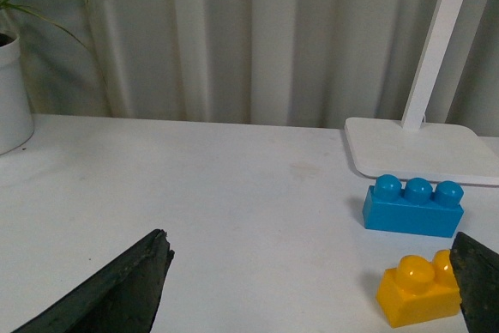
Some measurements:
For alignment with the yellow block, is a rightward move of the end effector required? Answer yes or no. yes
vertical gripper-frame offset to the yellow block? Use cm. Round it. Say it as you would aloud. down: thirteen centimetres
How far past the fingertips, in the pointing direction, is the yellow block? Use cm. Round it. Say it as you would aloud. ten centimetres
